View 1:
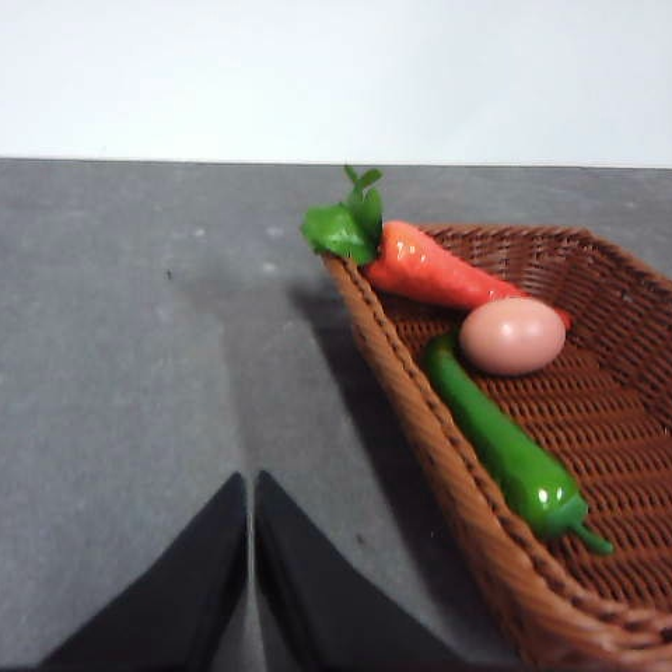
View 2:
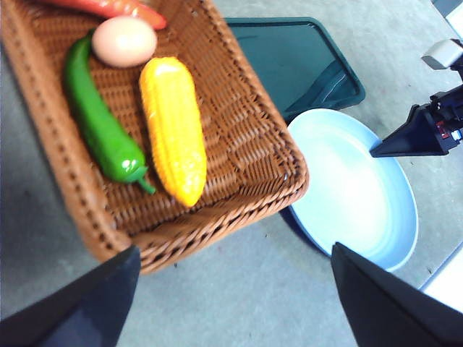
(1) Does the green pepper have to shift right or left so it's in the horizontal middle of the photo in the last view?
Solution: right
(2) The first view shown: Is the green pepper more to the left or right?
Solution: right
